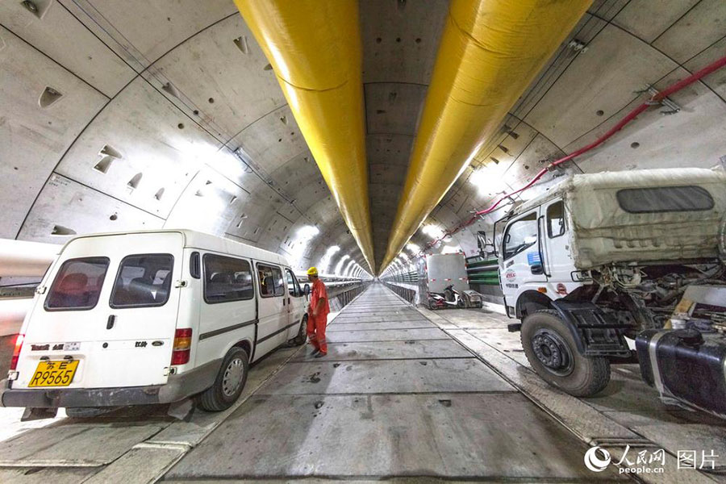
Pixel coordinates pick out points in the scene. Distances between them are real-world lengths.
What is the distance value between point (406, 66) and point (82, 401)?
5655 millimetres

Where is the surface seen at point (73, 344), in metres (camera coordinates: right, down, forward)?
(-2.58, 0.92, 2.01)

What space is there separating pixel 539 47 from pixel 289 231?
26.7ft

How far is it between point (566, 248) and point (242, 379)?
4142mm

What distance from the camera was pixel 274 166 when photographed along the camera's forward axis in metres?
5.57

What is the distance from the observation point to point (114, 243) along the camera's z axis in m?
2.26

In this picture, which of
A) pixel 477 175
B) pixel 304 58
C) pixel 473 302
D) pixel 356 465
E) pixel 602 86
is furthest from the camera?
pixel 473 302

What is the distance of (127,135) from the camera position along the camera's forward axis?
3.36 meters

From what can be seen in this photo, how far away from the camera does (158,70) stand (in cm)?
310

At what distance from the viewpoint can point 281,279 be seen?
4277 millimetres

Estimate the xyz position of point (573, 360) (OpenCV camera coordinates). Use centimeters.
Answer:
(233, 132, 251)

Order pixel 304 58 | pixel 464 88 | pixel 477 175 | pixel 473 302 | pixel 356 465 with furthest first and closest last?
pixel 473 302 > pixel 477 175 > pixel 464 88 > pixel 304 58 > pixel 356 465

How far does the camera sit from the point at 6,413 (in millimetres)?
2559

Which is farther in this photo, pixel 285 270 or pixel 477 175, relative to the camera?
pixel 477 175

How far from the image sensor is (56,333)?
80.0 inches

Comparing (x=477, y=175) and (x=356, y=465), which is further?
(x=477, y=175)

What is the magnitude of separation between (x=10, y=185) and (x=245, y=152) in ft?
9.72

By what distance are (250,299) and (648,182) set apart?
16.1 feet

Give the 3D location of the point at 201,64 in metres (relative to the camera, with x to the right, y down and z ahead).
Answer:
(-2.32, -2.55, 3.24)

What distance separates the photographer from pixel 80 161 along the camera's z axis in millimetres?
3146

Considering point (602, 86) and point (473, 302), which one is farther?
point (473, 302)

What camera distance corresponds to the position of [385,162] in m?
6.92

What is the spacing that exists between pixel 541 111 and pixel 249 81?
4927 mm
